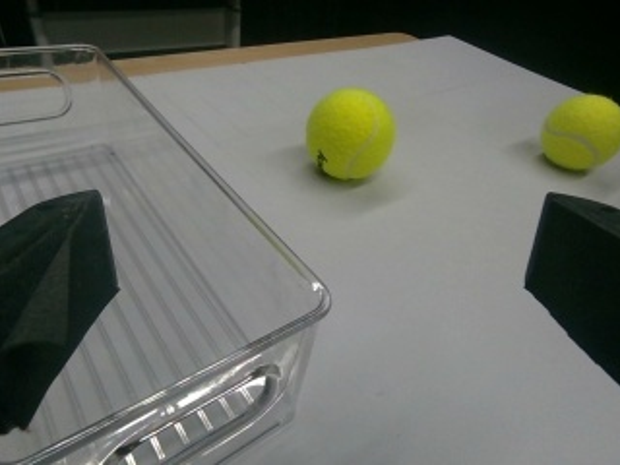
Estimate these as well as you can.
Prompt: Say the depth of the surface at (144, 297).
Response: about 21.5 centimetres

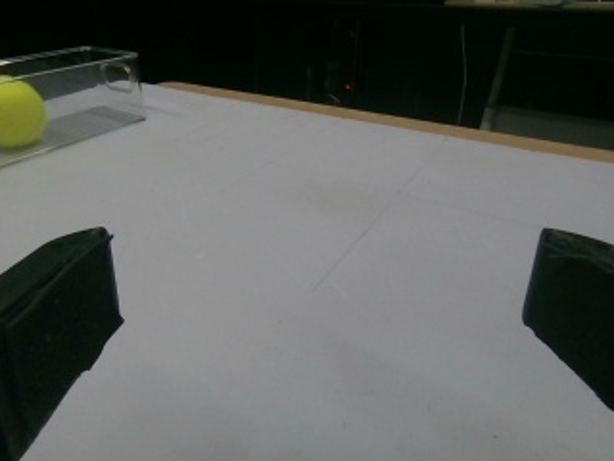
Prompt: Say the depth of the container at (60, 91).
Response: about 38.0 centimetres

